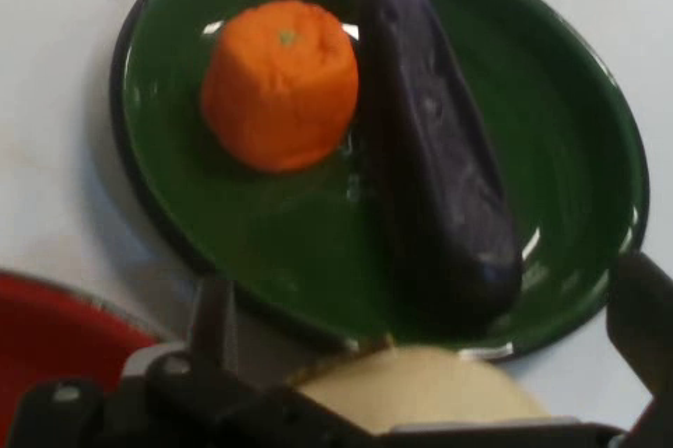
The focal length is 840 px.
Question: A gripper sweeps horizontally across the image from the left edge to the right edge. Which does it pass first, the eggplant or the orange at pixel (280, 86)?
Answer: The orange.

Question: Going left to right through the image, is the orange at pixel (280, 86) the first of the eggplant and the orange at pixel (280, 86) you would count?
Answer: Yes.

